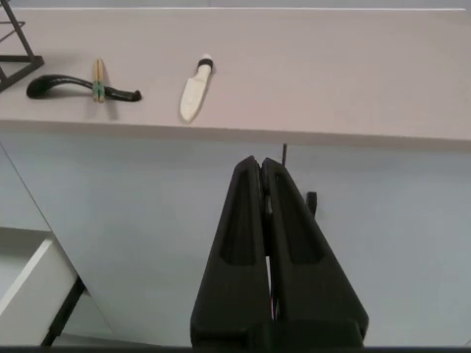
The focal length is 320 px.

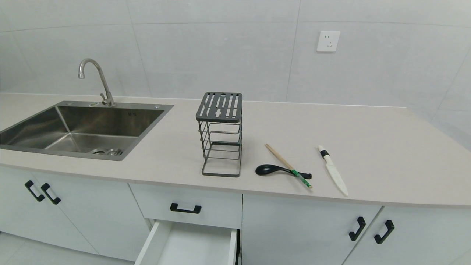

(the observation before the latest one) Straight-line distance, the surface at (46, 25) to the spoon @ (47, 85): 428 mm.
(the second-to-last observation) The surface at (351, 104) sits 402 mm from the camera.
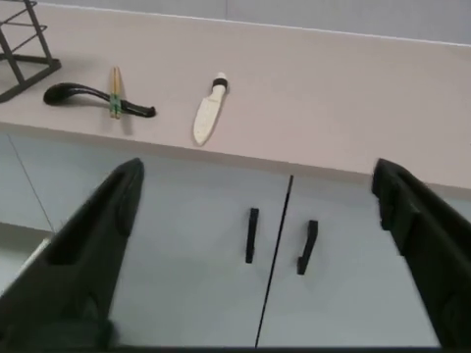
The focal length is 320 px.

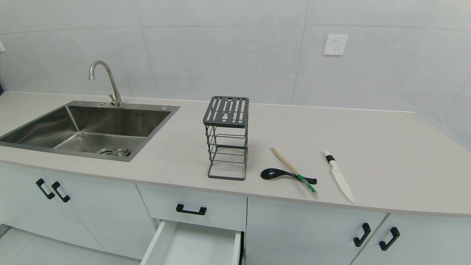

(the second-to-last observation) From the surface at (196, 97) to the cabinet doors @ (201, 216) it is 180 mm.
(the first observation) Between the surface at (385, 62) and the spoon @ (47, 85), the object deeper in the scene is the surface at (385, 62).
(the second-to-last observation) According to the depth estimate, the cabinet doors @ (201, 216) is 481 mm from the camera.
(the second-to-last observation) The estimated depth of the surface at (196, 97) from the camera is 484 mm.
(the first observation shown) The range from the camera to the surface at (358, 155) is 388 mm.
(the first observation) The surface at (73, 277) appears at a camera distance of 659 mm.
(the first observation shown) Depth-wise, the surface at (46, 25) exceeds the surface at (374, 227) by 261 mm.
